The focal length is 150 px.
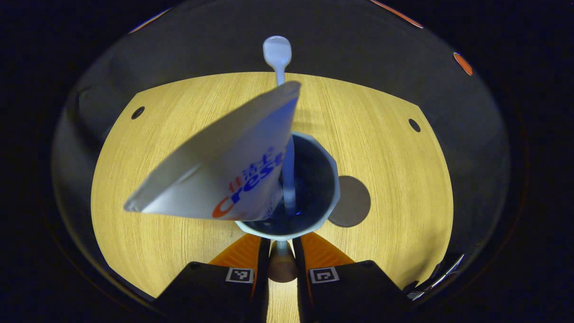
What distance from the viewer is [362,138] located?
1.336ft

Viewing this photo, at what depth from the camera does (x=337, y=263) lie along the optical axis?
6.6 cm

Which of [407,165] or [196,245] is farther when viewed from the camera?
[407,165]

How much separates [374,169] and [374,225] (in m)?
0.17

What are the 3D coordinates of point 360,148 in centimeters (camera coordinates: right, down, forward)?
(20.9, -4.4, 39.3)

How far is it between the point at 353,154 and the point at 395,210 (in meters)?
0.22

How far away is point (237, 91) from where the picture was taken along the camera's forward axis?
1.416ft

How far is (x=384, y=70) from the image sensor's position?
1.132 feet

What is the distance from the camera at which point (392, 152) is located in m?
0.40

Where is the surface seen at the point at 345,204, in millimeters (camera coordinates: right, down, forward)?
(140, 113, 328)

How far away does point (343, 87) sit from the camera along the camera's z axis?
49.7 centimetres

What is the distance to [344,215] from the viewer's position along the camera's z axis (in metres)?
0.32

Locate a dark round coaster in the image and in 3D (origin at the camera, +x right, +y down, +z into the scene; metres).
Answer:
(354,202), at (0.164, 0.110, 0.331)

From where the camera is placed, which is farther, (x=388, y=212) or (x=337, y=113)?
(x=337, y=113)

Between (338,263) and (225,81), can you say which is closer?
(338,263)

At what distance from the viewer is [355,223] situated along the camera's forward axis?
31.0 centimetres

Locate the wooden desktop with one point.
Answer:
(394, 193)

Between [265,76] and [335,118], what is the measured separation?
1.005 feet

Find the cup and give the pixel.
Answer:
(326,183)

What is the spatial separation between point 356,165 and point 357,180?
1.89 inches
